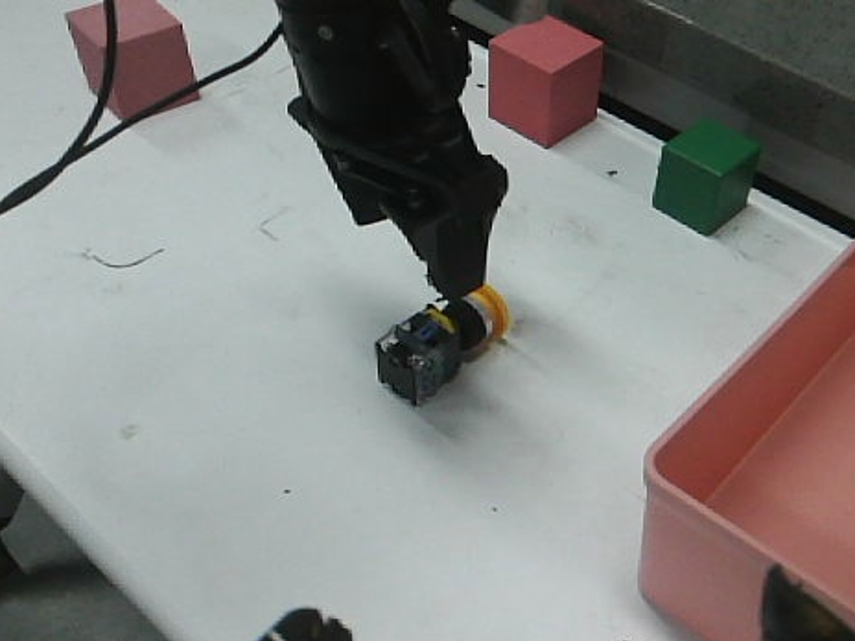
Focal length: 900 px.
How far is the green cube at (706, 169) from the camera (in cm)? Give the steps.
Real span ≈ 6.7 cm
Edge pixels: (681, 221), (728, 127)
Span in the image = √((728 - 681)² + (221 - 127)²) = 105 px
Depth = focal length × real span / span in the image = 900 × 6.7 / 105 = 57.4 cm
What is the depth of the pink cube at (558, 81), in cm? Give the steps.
Real span ≈ 8.0 cm
Edge pixels: (491, 80), (600, 83)
Span in the image = √((600 - 491)² + (83 - 80)²) = 109 px
Depth = focal length × real span / span in the image = 900 × 8.0 / 109 = 66.1 cm
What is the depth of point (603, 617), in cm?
43.2
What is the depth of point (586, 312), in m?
0.566
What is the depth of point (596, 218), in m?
0.625
